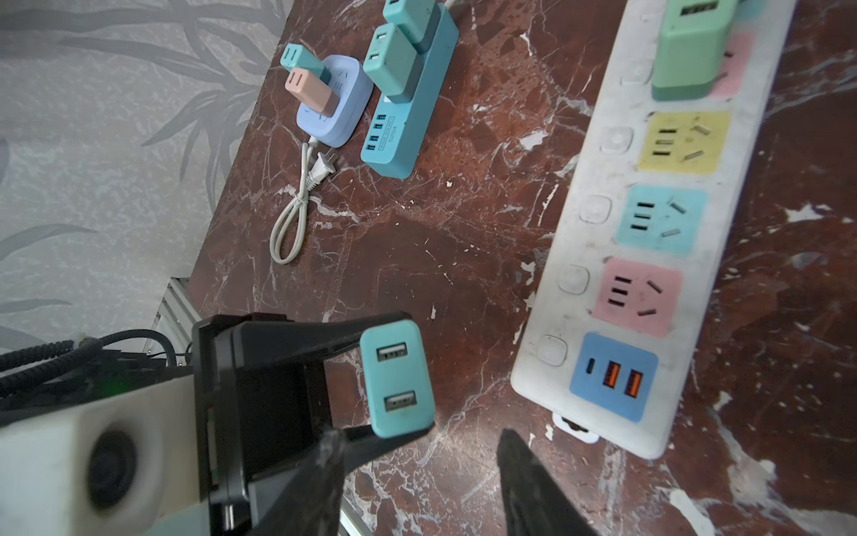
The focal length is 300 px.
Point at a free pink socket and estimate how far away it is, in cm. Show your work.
Position in the image: (638, 296)
Edges: (628, 329), (646, 263)
Size in the image = sqrt((646 - 628)^2 + (329 - 263)^2) = 68 px
Actual size ≈ 3.5 cm
Depth = focal length * actual size / size in the image = 300 * 3.5 / 68 = 15.4 cm
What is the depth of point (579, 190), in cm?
19.2
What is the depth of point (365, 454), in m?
0.13
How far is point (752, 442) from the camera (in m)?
0.15
